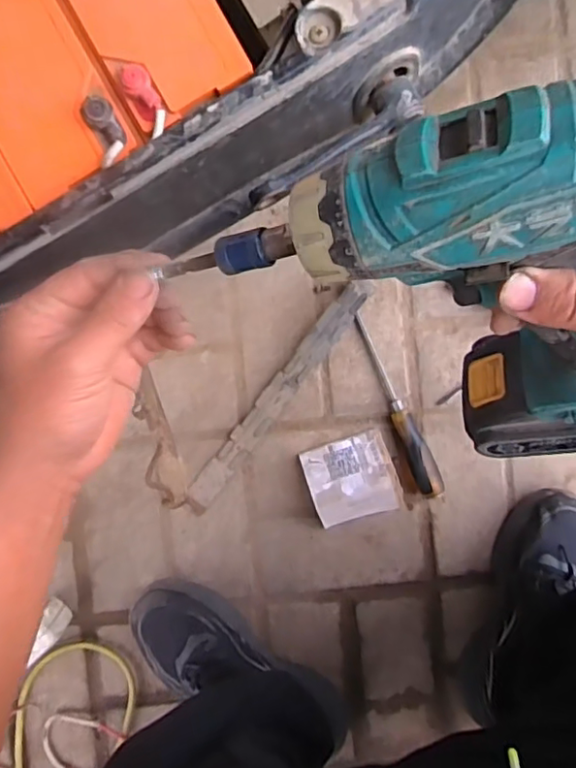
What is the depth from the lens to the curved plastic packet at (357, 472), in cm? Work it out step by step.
Edge pixels: (310, 495), (394, 468)
Physical span across the line of sight ≈ 10.0 cm
Apparent span = √((394 − 310)² + (495 − 468)²) = 88 px
Focal length ≈ 580 px
Depth = focal length × physical span ÷ apparent span = 580 × 10.0 ÷ 88 = 65.9 cm
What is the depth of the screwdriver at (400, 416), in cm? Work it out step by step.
Edge pixels: (359, 313), (430, 497)
Physical span across the line of sight ≈ 22.3 cm
Apparent span = √((430 − 359)² + (497 − 313)²) = 197 px
Depth = focal length × physical span ÷ apparent span = 580 × 22.3 ÷ 197 = 65.7 cm
